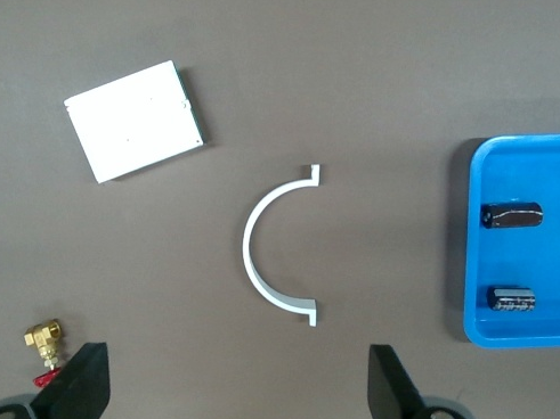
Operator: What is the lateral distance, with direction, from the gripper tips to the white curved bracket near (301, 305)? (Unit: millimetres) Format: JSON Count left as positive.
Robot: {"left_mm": -54}
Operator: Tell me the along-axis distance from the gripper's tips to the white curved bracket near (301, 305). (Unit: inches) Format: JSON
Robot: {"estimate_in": 14.8}
